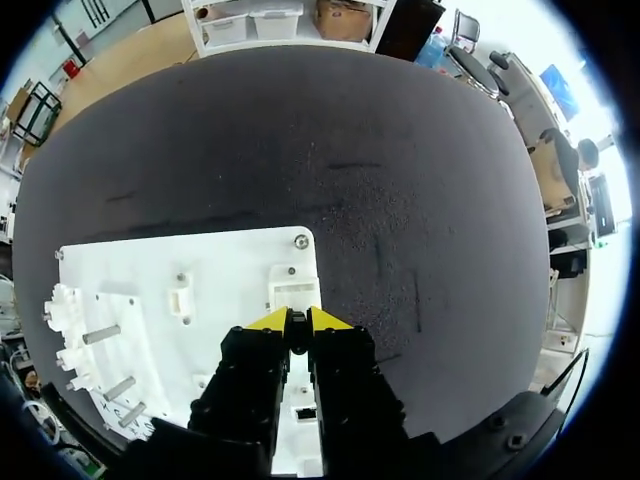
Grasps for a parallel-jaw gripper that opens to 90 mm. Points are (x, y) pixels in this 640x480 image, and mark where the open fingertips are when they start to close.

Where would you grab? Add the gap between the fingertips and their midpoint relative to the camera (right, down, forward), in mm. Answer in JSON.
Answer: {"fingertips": [[164, 299], [201, 303]], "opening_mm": 31, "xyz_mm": [-87, 47, 123]}

